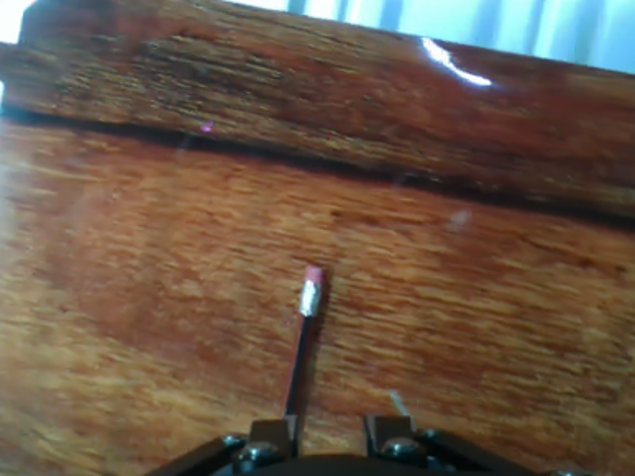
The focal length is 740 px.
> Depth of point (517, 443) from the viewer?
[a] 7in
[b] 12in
b
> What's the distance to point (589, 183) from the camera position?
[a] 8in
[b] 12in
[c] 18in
b
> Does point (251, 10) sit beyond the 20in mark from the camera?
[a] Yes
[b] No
b
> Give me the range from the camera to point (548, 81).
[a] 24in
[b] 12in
b
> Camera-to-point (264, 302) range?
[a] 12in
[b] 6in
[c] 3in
a
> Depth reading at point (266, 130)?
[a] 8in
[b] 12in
b
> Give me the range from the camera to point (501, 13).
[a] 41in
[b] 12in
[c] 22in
b
